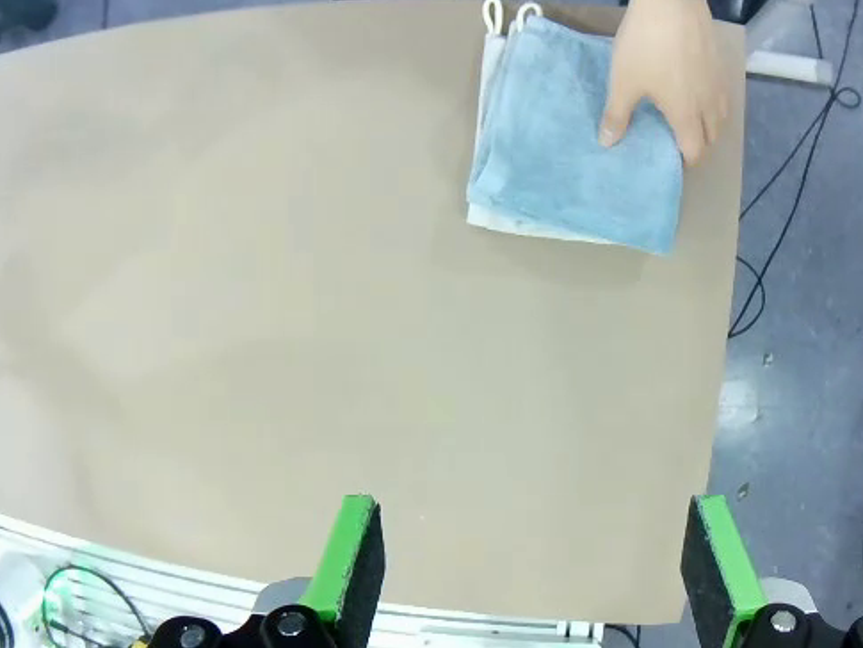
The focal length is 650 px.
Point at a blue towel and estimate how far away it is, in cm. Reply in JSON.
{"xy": [541, 168], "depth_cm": 50.3}
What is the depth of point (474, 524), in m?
0.61
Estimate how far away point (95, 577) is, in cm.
81.3
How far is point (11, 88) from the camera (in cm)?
56.1
